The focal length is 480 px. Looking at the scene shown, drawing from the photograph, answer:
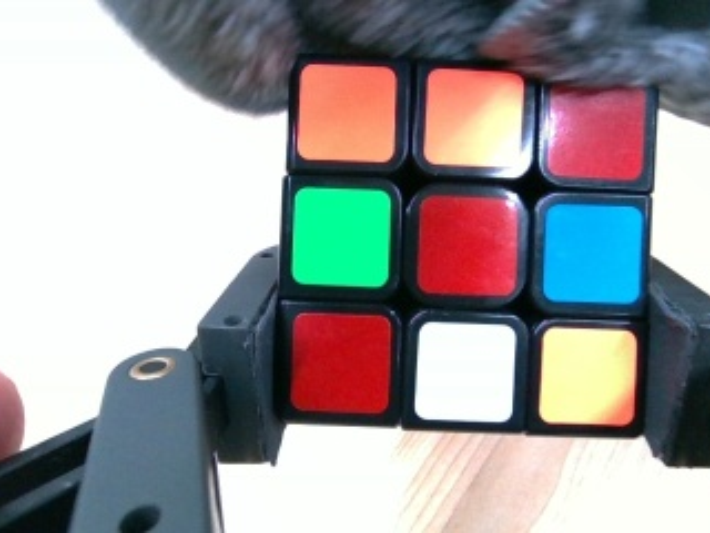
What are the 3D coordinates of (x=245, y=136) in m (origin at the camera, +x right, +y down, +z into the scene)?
(-0.062, -0.075, 0.283)

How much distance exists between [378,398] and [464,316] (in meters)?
0.019

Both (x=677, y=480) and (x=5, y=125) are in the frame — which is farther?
(x=5, y=125)

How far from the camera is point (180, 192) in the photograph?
260mm

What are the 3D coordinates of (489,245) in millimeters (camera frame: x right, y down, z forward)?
(21, -3, 75)

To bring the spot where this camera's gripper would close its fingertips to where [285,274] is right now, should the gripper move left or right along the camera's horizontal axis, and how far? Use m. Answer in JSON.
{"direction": "left", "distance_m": 0.031}

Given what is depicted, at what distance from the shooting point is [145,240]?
241 mm

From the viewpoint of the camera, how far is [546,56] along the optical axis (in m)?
0.076

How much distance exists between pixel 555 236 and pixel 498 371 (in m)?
0.023

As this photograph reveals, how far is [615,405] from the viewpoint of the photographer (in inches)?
2.89

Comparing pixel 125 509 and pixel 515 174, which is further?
pixel 515 174

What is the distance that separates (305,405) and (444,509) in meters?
0.099

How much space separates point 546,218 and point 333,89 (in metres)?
0.039

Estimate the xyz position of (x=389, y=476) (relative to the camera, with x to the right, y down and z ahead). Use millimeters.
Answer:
(12, 70, 161)

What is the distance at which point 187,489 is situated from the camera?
1.99 inches

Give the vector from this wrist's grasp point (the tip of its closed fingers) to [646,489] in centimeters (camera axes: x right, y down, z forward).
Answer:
(7.4, 7.0, 3.6)

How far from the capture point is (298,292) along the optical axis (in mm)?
79

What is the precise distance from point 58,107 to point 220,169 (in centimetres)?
13.8

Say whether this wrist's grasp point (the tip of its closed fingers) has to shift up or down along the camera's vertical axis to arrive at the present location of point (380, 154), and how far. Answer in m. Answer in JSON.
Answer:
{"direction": "up", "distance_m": 0.020}

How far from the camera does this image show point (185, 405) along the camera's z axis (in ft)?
0.211

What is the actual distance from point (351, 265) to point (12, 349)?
199 mm

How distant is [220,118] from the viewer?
0.295 m

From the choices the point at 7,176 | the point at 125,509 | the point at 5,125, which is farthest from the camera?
the point at 5,125

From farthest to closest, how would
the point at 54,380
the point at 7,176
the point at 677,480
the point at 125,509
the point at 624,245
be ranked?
the point at 7,176 > the point at 54,380 > the point at 677,480 > the point at 624,245 > the point at 125,509

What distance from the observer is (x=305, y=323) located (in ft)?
0.255

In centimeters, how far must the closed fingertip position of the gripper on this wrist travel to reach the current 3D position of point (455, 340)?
3.7

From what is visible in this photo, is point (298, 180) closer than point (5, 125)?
Yes
